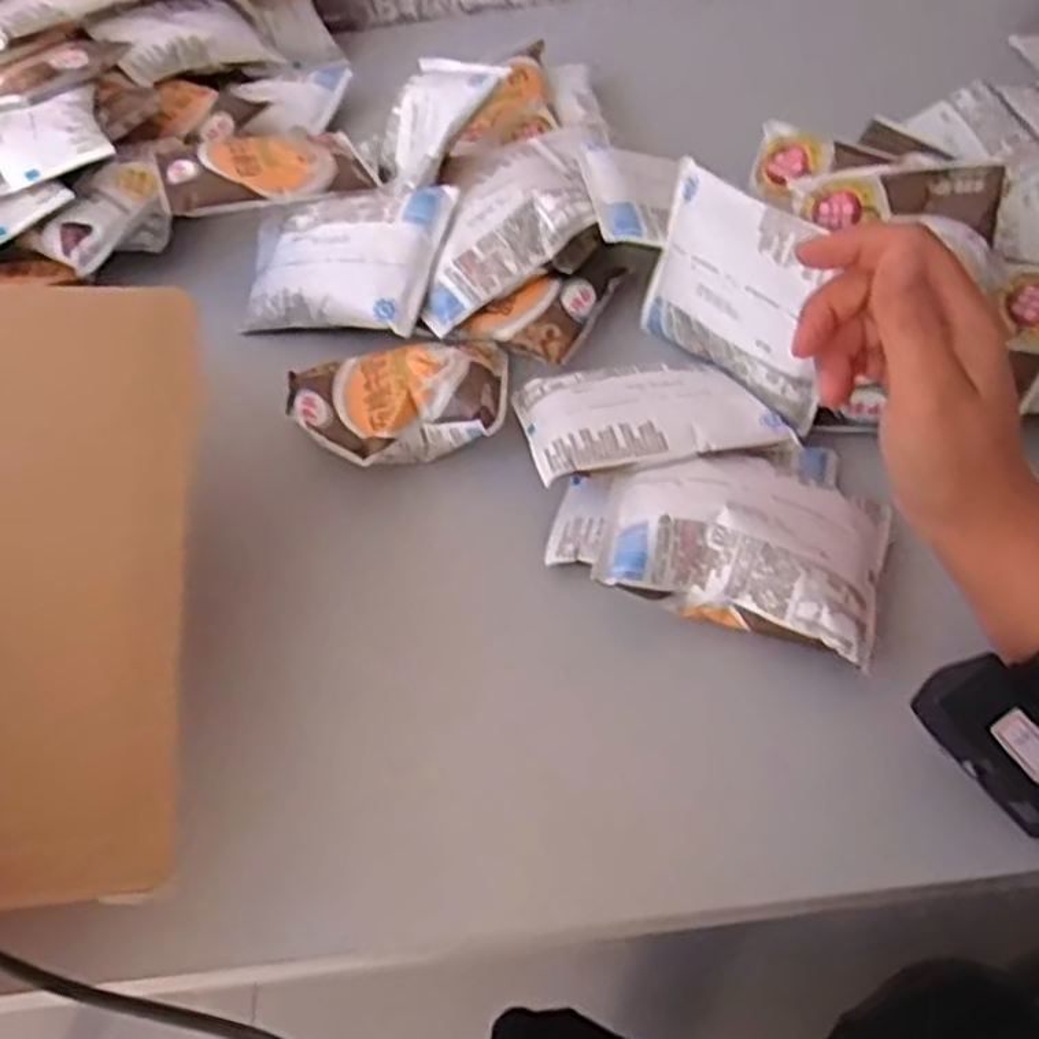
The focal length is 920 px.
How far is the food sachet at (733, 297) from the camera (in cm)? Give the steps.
Edges: (684, 159), (802, 436)
Physical size ≈ 15.8 cm
Size in the image = √((802 - 684)² + (436 - 159)²) = 301 px
Depth = focal length × physical size / size in the image = 920 × 15.8 / 301 = 48.3 cm
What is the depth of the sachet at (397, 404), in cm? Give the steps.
Edges: (286, 411), (507, 397)
Physical size ≈ 11.9 cm
Size in the image = √((507 - 286)² + (411 - 397)²) = 221 px
Depth = focal length × physical size / size in the image = 920 × 11.9 / 221 = 49.5 cm
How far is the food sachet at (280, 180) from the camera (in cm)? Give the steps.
Edges: (159, 186), (361, 157)
Physical size ≈ 13.4 cm
Size in the image = √((361 - 159)² + (186 - 157)²) = 204 px
Depth = focal length × physical size / size in the image = 920 × 13.4 / 204 = 60.4 cm
